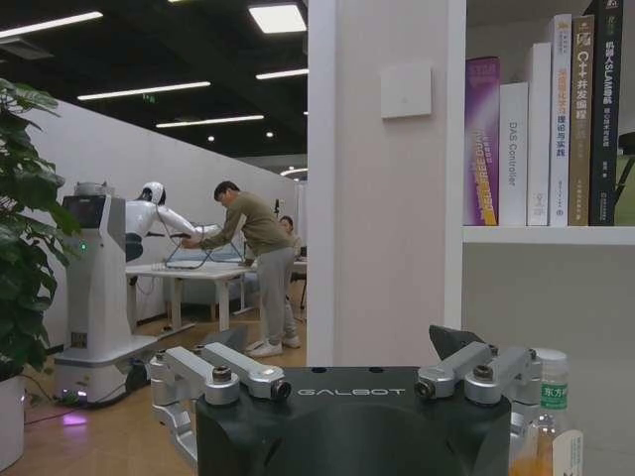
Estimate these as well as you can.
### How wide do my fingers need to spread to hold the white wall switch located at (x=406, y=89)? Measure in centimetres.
8 centimeters

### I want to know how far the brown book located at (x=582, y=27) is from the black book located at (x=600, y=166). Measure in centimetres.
15 centimeters

